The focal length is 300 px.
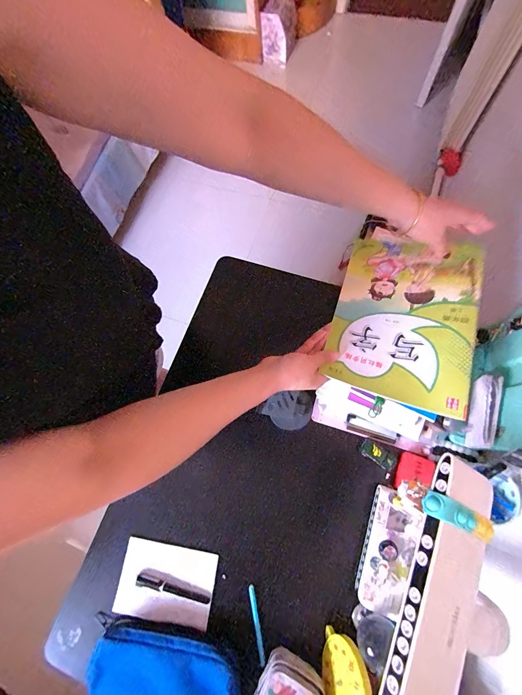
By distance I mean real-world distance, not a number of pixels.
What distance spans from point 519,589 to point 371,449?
238mm

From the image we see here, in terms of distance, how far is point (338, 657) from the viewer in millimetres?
424

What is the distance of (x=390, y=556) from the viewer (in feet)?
1.502

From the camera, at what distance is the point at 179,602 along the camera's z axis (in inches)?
19.56

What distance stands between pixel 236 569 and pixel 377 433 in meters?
0.337

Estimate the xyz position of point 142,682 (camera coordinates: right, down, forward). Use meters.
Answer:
(-0.177, 0.500, 0.449)

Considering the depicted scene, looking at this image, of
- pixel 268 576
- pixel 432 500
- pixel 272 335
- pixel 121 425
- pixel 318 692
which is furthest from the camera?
pixel 272 335

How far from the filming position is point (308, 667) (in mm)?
440

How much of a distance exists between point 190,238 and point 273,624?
716 mm

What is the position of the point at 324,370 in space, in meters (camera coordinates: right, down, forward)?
(0.095, 0.035, 0.452)

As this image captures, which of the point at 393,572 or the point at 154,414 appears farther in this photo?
the point at 393,572

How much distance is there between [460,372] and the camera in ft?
1.430

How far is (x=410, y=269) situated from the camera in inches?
20.43

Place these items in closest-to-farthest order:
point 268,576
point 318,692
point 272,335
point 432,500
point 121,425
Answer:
point 432,500, point 121,425, point 318,692, point 268,576, point 272,335

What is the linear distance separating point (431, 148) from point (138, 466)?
0.950m

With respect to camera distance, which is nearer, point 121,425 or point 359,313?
point 121,425

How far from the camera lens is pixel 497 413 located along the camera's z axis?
45.7cm

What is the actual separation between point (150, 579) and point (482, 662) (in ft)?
1.587

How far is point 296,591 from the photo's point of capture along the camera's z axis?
50.1cm

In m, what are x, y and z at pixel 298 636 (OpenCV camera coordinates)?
(0.059, 0.452, 0.470)

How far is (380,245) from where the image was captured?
21.72 inches

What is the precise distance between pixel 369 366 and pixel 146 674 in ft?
1.878

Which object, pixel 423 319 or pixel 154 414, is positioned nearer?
pixel 154 414
